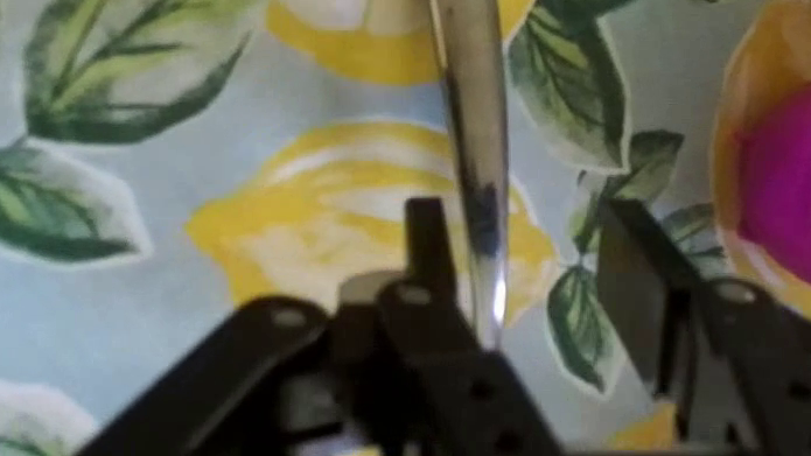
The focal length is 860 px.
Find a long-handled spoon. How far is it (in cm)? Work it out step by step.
Position in the image: (473, 41)
Endpoints: (436, 50), (503, 44)
Size in the image = √((503 − 436)² + (50 − 44)²) = 67 px
Actual size ≈ 1.5 cm
Distance = focal length × actual size ÷ size in the image = 860 × 1.5 ÷ 67 = 19.3 cm
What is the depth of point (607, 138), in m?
0.208
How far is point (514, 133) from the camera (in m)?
0.198
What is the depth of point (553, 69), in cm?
19.9
